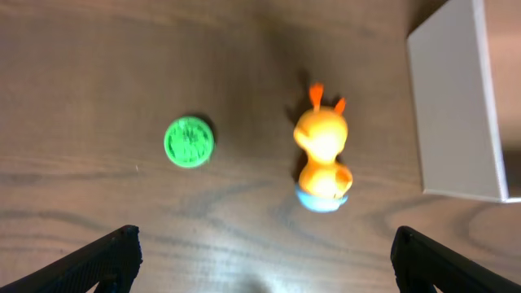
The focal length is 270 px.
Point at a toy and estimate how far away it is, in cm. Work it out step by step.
Location: (322, 186)
Edge pixels: (320, 84), (324, 211)
Span in the image = sqrt((324 - 320)^2 + (211 - 84)^2) = 127 px
Real span ≈ 12.5 cm
Depth = focal length * real span / span in the image = 270 * 12.5 / 127 = 26.6 cm
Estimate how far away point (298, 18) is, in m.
0.32
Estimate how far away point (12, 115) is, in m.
0.30
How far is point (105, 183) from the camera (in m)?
0.29
